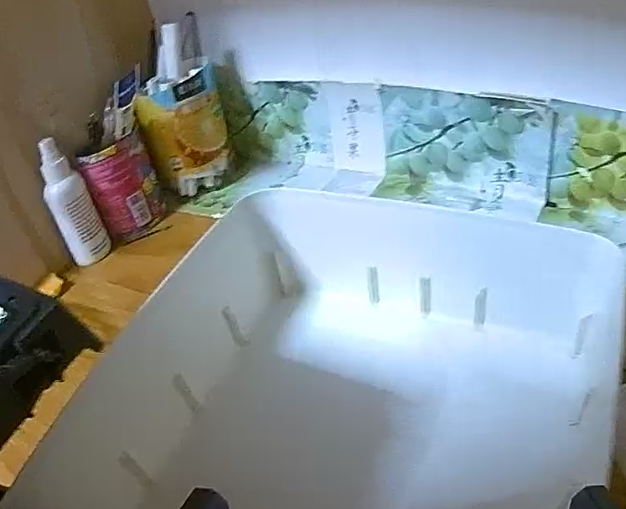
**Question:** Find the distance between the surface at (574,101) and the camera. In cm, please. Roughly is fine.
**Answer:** About 36 centimetres from the camera.

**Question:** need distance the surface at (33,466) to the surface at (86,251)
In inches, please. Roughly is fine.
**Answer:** Close to 12 inches.

